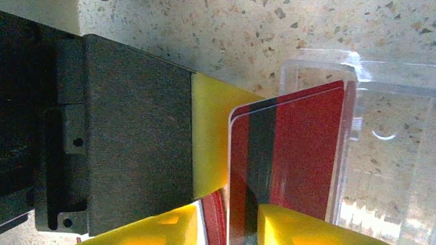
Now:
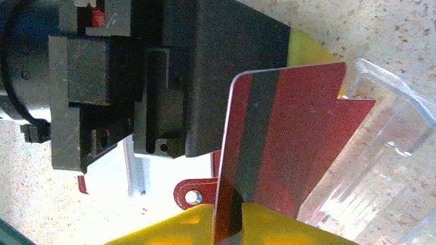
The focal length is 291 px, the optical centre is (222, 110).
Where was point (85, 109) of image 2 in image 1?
moved
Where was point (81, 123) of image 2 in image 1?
moved
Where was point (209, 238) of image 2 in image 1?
on the gripper
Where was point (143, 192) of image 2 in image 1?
out of view
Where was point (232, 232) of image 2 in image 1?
on the gripper
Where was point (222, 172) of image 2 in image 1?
moved
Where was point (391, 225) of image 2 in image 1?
out of view
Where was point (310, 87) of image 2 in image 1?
moved
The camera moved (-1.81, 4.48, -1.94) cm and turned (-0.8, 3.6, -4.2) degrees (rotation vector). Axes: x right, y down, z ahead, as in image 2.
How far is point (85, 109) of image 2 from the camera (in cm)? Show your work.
Same point in image 1: it moved, so can't triangulate
Depth: about 8.8 cm
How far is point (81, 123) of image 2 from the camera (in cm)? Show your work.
Same point in image 1: it moved, so can't triangulate
Depth: about 8.6 cm
